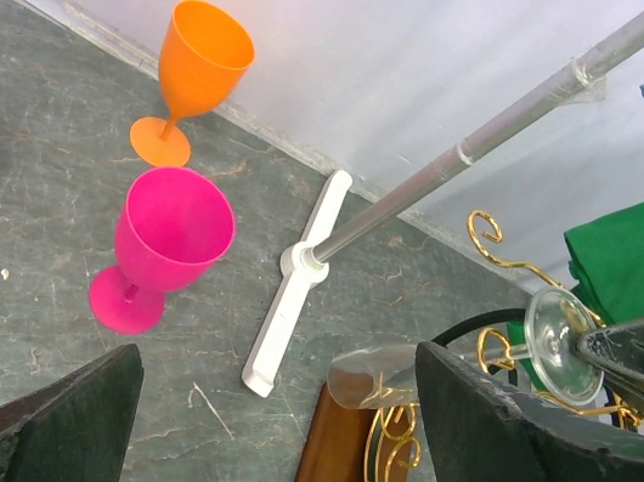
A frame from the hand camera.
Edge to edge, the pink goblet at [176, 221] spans 3 inches.
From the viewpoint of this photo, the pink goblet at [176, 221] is 16 inches away.
